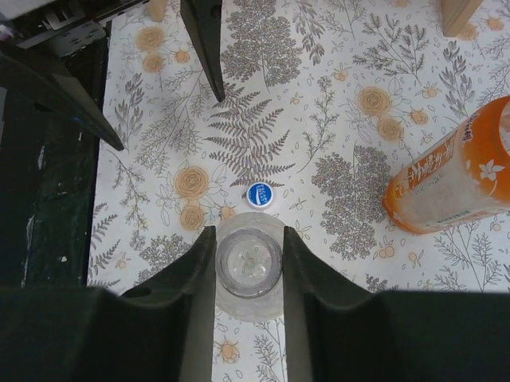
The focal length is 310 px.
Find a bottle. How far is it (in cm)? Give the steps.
Location: (456, 185)
Endpoints: (438, 142), (494, 214)
Size in the image = sqrt((494 - 438)^2 + (214 - 142)^2) = 91 px
Actual size ≈ 6.5 cm
Distance from the camera = focal length * actual size / size in the image = 310 * 6.5 / 91 = 22.1 cm
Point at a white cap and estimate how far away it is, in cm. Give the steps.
Location: (259, 194)
Endpoints: (246, 196), (273, 196)
Size in the image = 273 - 246 = 27 px
Actual size ≈ 2.9 cm
Distance from the camera = focal length * actual size / size in the image = 310 * 2.9 / 27 = 33.3 cm
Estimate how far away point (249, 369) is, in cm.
30.3
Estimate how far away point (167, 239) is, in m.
0.342
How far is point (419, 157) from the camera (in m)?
0.276
